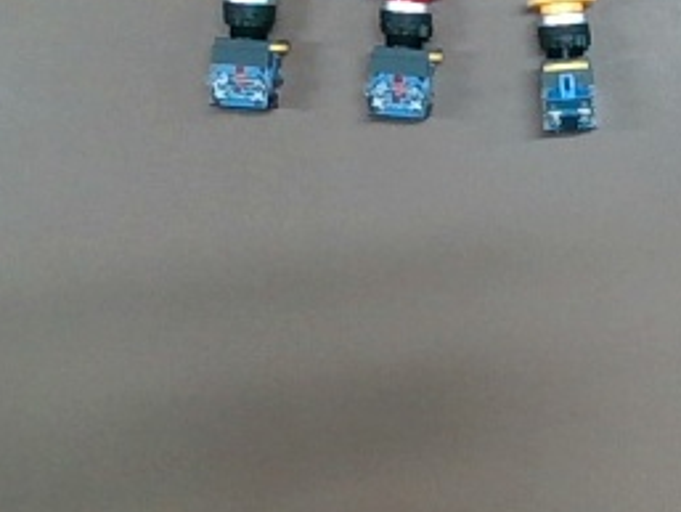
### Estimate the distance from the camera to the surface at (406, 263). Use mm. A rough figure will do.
~616 millimeters

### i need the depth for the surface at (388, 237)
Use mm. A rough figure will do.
~616 millimeters

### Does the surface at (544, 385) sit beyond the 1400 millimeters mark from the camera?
Nope

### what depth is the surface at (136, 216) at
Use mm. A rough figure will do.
~645 millimeters

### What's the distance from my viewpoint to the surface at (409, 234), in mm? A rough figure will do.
~613 millimeters

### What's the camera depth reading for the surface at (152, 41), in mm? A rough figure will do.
~627 millimeters

